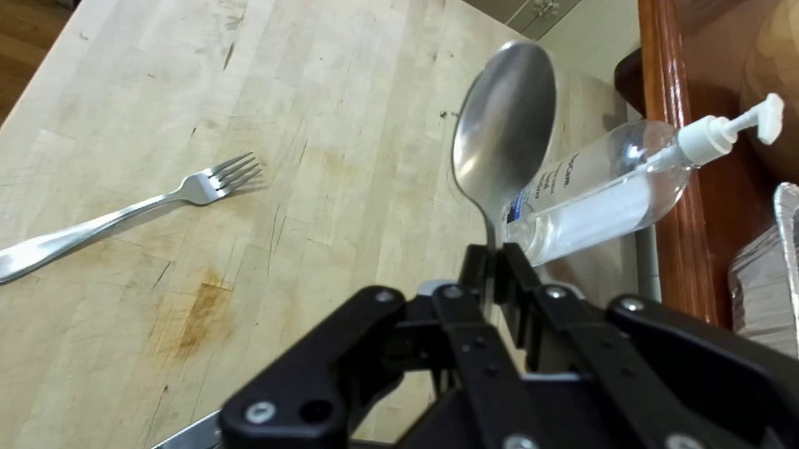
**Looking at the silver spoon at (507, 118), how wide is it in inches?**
I'd say 1.3 in.

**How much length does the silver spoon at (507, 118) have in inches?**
2.3 in.

